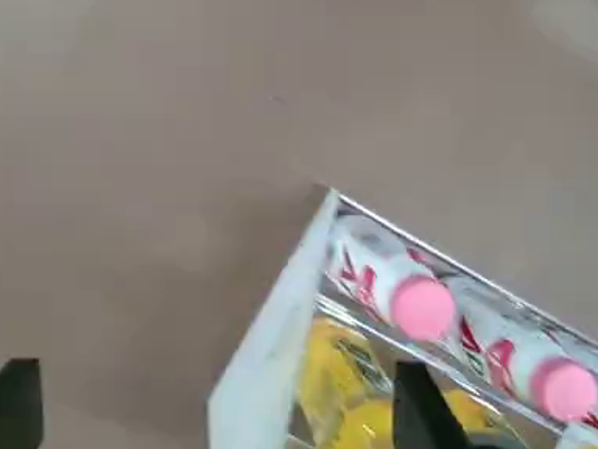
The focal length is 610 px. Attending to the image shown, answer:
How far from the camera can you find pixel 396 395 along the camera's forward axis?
0.139m

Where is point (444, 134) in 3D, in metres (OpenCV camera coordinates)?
(0.139, -0.087, 0.586)

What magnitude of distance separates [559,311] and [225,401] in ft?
1.131

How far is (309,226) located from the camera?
0.577 metres

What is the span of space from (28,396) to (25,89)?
457 mm

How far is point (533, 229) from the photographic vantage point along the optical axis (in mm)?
614

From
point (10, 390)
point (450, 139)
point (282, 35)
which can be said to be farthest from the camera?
point (450, 139)

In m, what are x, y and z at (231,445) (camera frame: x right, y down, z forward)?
(-0.051, 0.164, 0.462)

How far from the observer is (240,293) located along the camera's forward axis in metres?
0.577

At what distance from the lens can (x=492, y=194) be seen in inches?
23.71

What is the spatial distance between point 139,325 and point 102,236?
0.297ft

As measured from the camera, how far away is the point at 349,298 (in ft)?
1.564

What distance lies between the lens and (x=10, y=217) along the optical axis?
0.532 m

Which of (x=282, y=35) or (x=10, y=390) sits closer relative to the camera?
(x=10, y=390)

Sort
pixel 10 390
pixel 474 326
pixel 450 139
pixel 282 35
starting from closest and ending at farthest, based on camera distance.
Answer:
pixel 10 390, pixel 474 326, pixel 282 35, pixel 450 139

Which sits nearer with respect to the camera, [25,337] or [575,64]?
[25,337]

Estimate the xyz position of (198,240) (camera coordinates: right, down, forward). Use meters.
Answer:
(-0.094, 0.015, 0.563)

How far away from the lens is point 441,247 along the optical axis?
601 millimetres

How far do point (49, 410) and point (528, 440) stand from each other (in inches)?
16.94

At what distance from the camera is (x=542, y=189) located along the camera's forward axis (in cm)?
61.0

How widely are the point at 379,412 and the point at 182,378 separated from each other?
291 millimetres

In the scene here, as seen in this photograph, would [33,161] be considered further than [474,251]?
No

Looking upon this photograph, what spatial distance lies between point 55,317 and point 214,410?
0.556 feet
